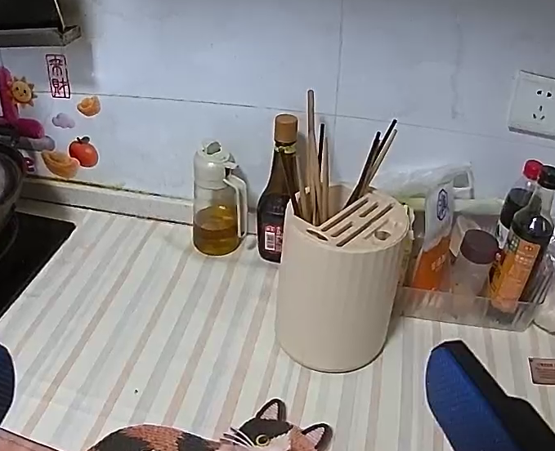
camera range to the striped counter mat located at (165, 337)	724 mm
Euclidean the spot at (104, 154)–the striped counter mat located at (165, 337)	398 mm
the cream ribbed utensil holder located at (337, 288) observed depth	604 mm
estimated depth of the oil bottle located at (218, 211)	839 mm
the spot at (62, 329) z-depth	715 mm
